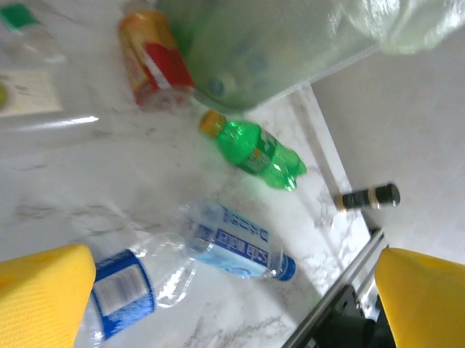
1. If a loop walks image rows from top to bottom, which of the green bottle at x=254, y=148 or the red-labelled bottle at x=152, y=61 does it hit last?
The green bottle.
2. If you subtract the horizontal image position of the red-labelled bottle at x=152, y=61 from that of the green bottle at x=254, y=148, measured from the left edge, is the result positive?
Yes.
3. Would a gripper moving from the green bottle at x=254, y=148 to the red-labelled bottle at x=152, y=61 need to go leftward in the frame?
Yes.
